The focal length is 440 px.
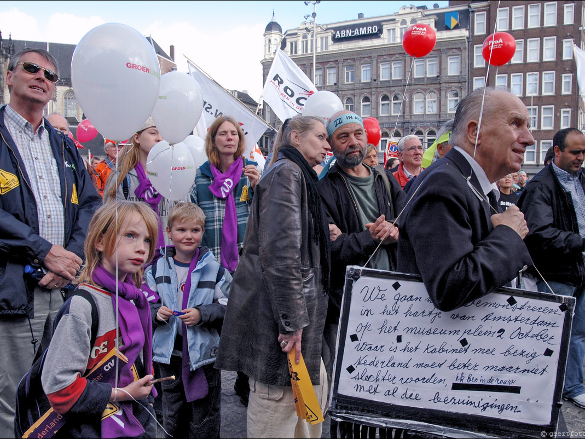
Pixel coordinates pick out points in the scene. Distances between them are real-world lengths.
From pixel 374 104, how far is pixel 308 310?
144 ft

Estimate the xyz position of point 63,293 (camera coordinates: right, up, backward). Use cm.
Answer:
(-141, -46, -276)

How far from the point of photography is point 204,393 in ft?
9.01

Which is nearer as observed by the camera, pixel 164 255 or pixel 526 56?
pixel 164 255

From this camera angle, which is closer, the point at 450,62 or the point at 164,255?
the point at 164,255

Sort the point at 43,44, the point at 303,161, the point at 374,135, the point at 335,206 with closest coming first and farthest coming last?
the point at 303,161 → the point at 335,206 → the point at 374,135 → the point at 43,44

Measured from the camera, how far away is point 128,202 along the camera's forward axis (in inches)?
82.5

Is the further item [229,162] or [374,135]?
[374,135]

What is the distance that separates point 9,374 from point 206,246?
146 cm

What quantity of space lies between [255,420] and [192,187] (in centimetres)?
204

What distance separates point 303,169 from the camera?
95.4 inches

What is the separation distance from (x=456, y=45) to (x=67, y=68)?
41854 mm

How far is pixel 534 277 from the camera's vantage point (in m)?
3.80

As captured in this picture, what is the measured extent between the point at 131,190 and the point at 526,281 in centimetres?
345

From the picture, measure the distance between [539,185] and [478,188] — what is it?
243 cm

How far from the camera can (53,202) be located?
274 cm

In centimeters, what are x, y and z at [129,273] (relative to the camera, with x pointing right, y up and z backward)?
(-77, -26, -211)

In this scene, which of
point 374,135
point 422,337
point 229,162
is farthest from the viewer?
point 374,135

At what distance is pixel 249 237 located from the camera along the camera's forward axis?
7.77ft

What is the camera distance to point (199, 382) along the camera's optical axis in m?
2.76

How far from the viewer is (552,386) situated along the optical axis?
5.23 feet

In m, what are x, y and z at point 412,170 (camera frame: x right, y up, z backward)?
(1.48, 0.60, -5.39)

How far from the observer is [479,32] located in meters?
39.4
